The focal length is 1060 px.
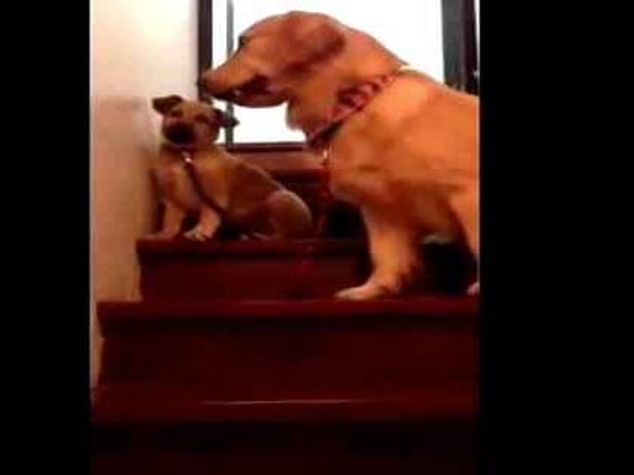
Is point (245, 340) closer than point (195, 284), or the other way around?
point (245, 340)

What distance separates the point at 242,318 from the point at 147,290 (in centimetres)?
42

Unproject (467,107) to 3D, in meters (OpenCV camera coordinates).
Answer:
(0.28, -0.24, 1.95)

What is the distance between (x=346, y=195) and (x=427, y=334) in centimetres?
38

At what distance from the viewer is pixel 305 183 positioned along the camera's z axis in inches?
104

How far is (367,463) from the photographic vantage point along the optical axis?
1.52 meters

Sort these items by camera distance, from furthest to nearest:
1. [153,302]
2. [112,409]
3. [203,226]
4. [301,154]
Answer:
[301,154]
[203,226]
[153,302]
[112,409]

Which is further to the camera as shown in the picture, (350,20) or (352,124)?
(350,20)

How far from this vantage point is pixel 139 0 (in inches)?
86.1

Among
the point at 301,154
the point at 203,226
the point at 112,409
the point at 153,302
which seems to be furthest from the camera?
the point at 301,154

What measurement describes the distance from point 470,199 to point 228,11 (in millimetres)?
1522

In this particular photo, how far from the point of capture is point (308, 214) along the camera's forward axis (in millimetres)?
2266

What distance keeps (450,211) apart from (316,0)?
1.43 m

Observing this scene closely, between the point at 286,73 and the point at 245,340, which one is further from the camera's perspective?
the point at 286,73

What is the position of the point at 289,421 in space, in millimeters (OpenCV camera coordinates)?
(-40, 262, 1507)

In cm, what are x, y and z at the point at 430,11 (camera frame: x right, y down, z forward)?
(33, -66, 312)

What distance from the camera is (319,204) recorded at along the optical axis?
2.38m

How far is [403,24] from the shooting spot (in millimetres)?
3128

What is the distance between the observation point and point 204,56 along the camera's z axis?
305 cm

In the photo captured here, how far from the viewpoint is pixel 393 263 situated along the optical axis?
76.9 inches

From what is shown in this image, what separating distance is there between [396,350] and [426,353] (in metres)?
0.05

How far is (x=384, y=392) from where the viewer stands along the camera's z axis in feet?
5.38

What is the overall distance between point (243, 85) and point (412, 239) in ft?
1.50
